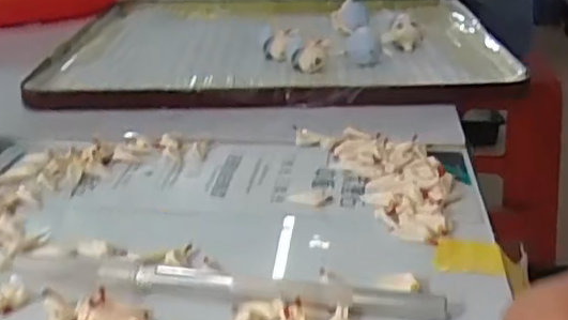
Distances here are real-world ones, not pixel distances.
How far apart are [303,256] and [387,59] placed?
0.23m

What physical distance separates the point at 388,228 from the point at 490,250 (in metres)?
0.04

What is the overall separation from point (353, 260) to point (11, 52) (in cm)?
46.1

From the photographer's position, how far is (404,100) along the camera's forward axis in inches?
14.95

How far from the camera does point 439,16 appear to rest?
0.56 meters

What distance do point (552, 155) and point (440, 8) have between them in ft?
3.46

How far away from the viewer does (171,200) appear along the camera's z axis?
0.30 m

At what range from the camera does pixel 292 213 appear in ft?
0.92

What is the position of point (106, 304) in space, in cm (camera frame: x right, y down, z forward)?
(-5.7, 4.6, 21.6)

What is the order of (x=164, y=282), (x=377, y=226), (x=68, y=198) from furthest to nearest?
(x=68, y=198), (x=377, y=226), (x=164, y=282)

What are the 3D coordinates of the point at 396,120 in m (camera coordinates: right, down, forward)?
(0.066, -0.023, 0.392)

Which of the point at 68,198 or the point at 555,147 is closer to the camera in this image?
the point at 68,198

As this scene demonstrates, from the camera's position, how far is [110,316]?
0.701ft

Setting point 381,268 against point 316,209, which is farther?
point 316,209

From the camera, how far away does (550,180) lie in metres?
1.63

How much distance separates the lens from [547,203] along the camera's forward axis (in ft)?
5.51

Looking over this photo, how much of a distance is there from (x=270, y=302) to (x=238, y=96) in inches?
7.23

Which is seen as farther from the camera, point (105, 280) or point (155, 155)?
point (155, 155)

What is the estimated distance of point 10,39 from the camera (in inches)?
23.30

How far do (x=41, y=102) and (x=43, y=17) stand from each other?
231 mm

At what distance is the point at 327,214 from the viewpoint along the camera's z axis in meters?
0.28

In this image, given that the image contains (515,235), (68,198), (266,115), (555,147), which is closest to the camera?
(68,198)

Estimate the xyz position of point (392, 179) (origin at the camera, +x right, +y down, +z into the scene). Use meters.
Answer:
(0.048, 0.008, 0.295)
